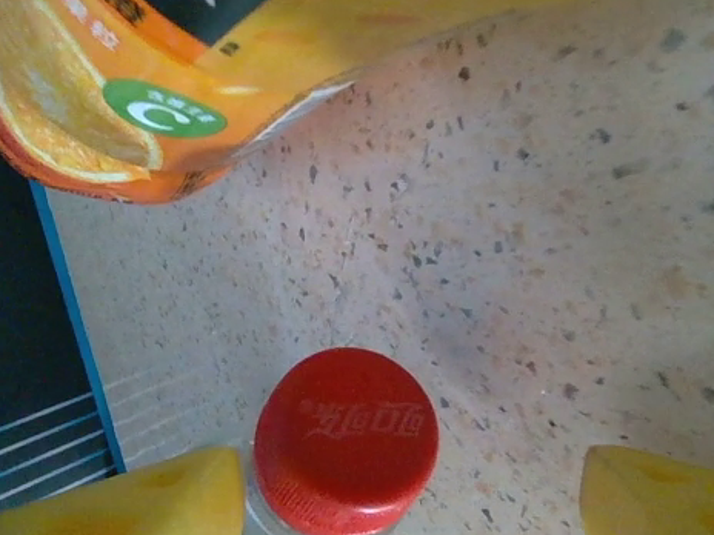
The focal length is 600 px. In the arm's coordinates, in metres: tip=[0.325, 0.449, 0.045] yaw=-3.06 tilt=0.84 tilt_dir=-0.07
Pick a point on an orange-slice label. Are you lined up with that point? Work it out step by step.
Orange-slice label: pixel (186, 17)
Spot straight below the gripper: (411, 477)
Error right in the picture ≈ -0.007 m
Error up in the picture ≈ 0.067 m
Picture right, in the arm's axes = (cos(yaw), sin(yaw)) = (cos(-3.06), sin(-3.06)) = (-0.997, -0.082)
Picture up, in the arm's axes = (-sin(yaw), cos(yaw)) = (0.082, -0.997)
Move = error right · picture right + error up · picture up = -0.007 · (-0.997, -0.082) + 0.067 · (0.082, -0.997) = (0.012, -0.066) m
New position = tip + move = (0.325, 0.449) + (0.012, -0.066) = (0.337, 0.383) m
Length of the move = √(0.012² + (-0.066)²) = 0.067 m
Lined up (within 0.02 m)? 0.067 ≥ 0.02, so no
